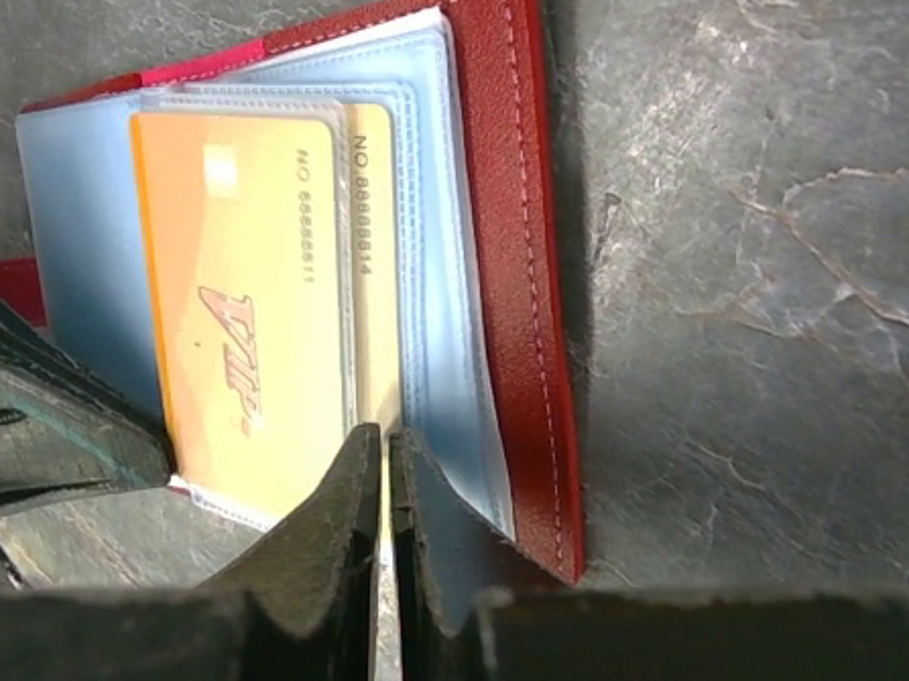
Project the fingertip-to-orange VIP card at <232, 186> vector onto the approach axis: how long is it? Round it.

0.04 metres

What's the depth to the red cover at <491, 3>? Round it.

0.12 metres

Is the gripper pointing at the red cover at <491, 3> tightly enough, meaning within 0.04 metres? (yes/no)

no

Figure out whether the orange VIP card at <232, 186> lies left or right of the hand.

left

